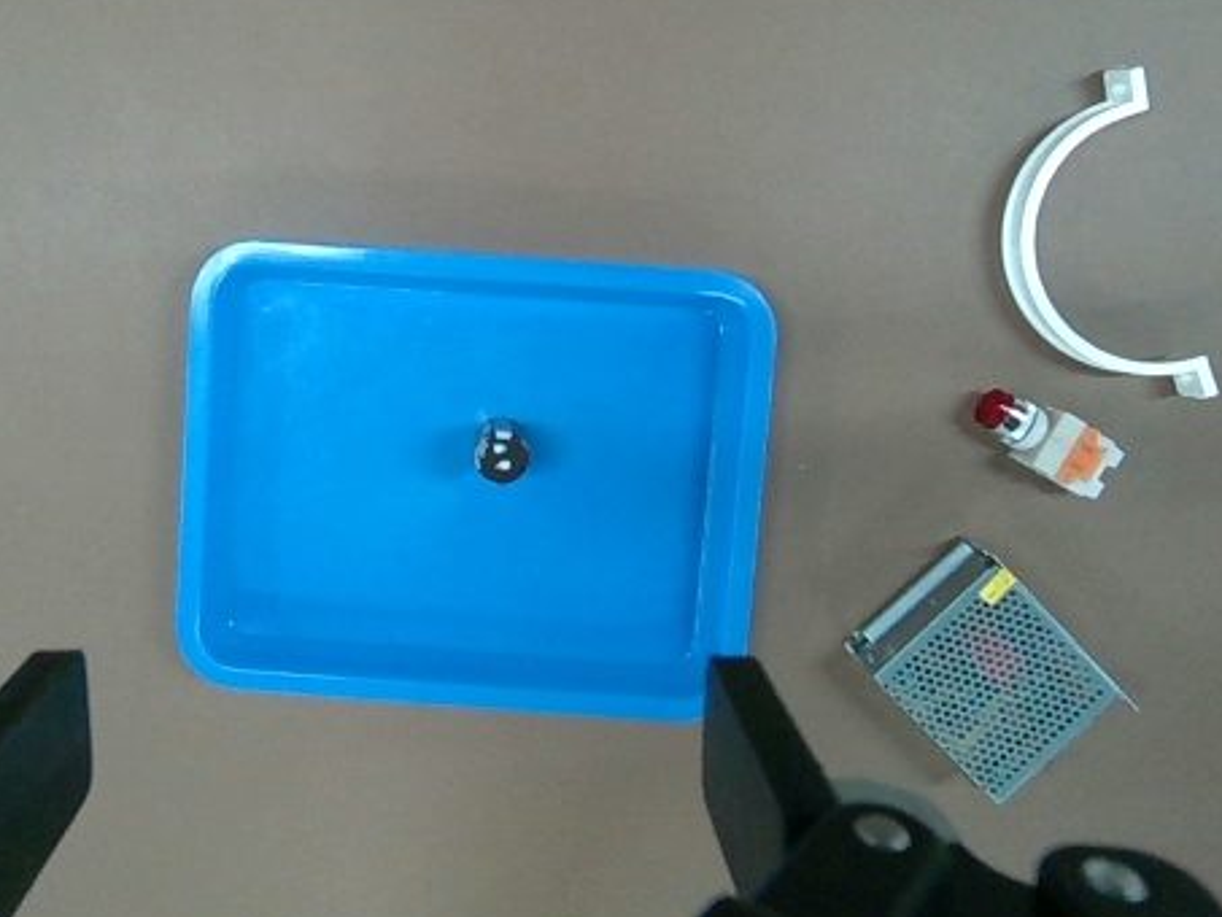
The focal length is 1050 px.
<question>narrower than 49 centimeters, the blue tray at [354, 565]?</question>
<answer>yes</answer>
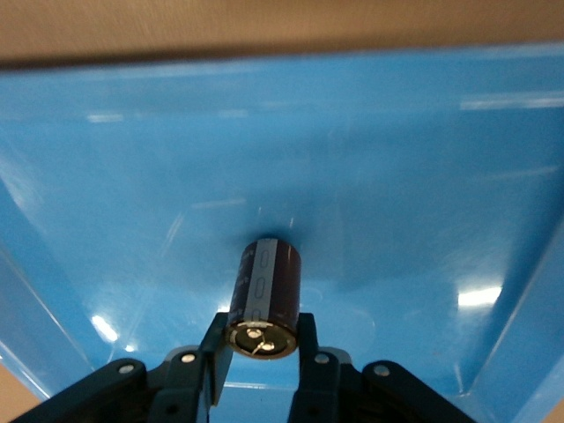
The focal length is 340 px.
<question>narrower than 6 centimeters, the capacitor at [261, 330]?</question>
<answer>yes</answer>
